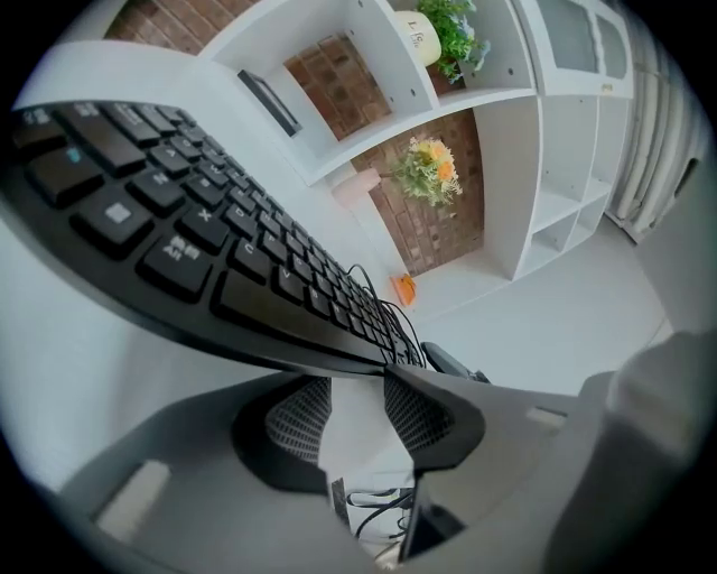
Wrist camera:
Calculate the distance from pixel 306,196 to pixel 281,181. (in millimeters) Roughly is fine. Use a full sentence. In the real scene, pixel 306,196 and pixel 281,181 are separated by 56 millimeters, point to point.
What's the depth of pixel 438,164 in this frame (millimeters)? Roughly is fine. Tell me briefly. The scene depth at pixel 438,164 is 272 millimeters.
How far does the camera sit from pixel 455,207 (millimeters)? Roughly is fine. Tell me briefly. Pixel 455,207 sits 666 millimeters from the camera.
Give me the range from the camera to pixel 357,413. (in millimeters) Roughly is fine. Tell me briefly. The z-distance from the camera to pixel 357,413 is 169 millimeters.
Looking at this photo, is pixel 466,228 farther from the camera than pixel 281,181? yes
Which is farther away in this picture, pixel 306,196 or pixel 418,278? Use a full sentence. Comparing pixel 306,196 with pixel 418,278, the object at greater depth is pixel 418,278.
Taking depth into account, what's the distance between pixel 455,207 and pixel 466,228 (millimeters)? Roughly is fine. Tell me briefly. The distance separating pixel 455,207 and pixel 466,228 is roughly 161 millimeters.
